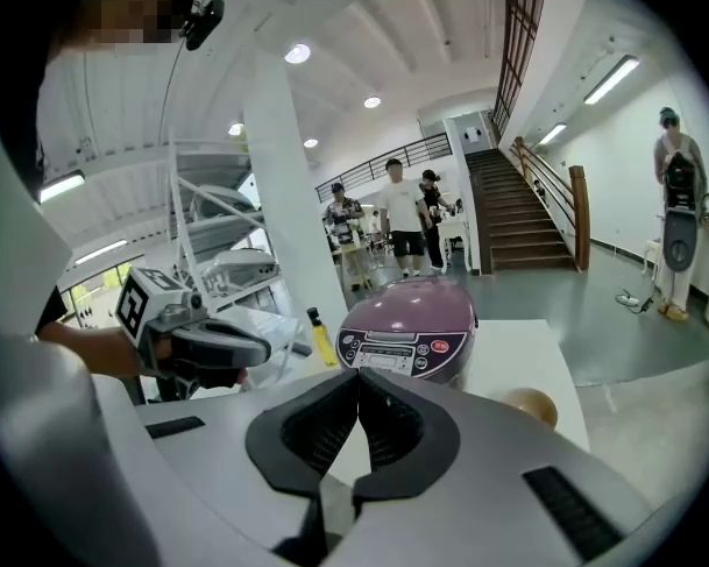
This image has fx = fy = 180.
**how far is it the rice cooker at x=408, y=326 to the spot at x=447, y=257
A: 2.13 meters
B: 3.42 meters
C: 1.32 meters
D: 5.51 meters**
B

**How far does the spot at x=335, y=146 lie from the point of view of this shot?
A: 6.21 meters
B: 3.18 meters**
A

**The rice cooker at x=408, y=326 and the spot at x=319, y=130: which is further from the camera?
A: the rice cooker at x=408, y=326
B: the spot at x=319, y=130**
B

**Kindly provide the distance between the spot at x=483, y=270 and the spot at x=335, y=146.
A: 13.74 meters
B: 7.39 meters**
B

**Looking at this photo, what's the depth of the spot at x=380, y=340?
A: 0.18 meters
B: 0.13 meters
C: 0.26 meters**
C

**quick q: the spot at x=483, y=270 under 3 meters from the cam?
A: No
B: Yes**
B

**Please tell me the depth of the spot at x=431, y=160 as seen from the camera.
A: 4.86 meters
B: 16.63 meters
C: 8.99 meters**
A

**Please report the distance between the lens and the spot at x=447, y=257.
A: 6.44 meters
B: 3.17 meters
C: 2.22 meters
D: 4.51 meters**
B

